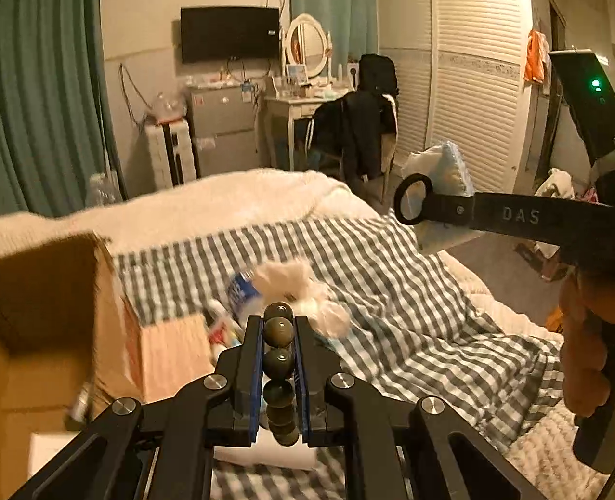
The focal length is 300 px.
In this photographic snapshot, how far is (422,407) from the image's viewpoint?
2.74 inches

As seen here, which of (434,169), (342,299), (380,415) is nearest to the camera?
(380,415)

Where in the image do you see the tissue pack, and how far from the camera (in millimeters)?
[448, 163], 188 millimeters

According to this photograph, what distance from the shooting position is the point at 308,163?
196.1cm

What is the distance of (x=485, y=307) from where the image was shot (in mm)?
392

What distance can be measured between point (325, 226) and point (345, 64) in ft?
7.471

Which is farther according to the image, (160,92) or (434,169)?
(160,92)

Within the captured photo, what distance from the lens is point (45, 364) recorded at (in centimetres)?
23.7

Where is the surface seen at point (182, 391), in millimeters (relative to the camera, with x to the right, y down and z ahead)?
(-34, 40, 70)

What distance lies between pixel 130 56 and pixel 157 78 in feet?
0.886

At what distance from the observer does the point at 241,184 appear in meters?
0.621

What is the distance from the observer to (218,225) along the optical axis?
49.7 centimetres

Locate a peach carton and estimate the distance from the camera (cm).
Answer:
(171, 354), 25.8 cm

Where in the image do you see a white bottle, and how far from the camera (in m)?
[271, 456], 0.201 m

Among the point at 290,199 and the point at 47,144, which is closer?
the point at 290,199

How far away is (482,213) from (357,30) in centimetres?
269.2

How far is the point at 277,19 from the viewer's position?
1710 mm

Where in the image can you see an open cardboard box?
[22,330]

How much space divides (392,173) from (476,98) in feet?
3.562

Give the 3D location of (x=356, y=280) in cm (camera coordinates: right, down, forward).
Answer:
(6.8, 4.2, 40.6)

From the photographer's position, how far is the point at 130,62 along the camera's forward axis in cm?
142.5
